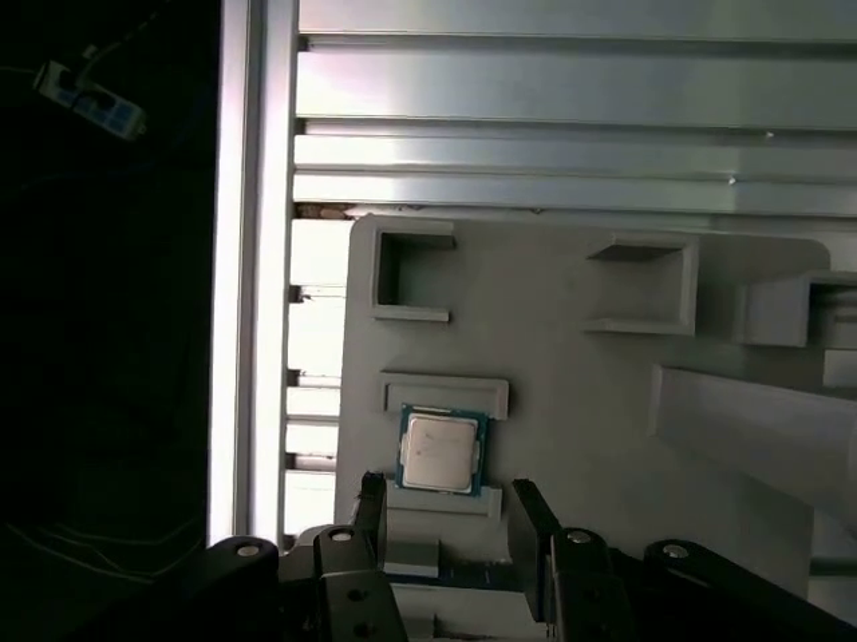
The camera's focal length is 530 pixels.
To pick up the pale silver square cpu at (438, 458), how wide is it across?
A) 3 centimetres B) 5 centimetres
A) 3 centimetres
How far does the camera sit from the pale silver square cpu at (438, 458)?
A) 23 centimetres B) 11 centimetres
A) 23 centimetres
